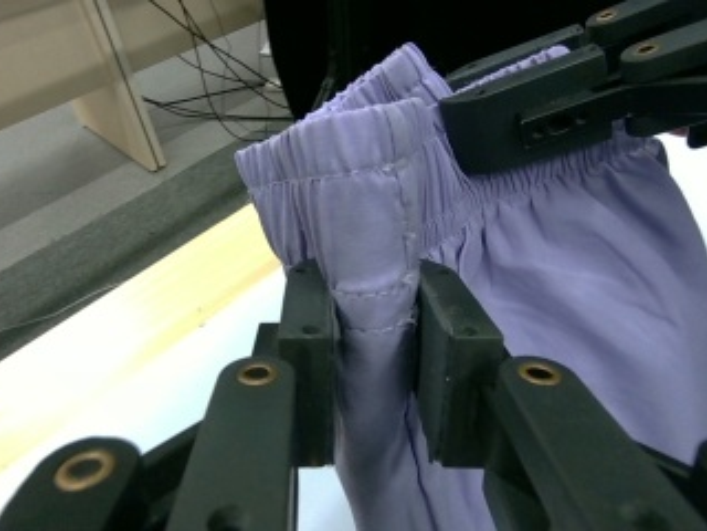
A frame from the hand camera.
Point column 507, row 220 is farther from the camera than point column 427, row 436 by 0.045 meters.
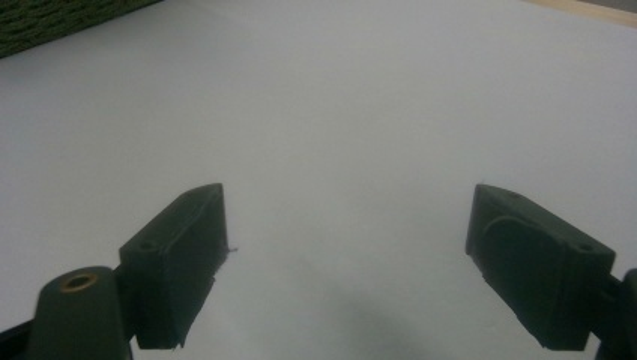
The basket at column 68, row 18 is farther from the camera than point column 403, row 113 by 0.092 meters.
